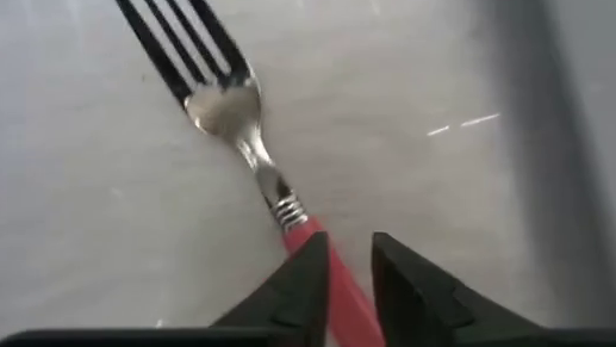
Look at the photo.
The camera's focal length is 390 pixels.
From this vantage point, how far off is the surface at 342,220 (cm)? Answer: 16.8
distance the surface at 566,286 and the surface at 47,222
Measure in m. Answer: 0.233
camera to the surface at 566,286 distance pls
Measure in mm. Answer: 164
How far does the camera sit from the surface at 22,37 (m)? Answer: 0.192
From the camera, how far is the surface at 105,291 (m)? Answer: 0.170
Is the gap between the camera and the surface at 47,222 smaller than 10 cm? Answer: No
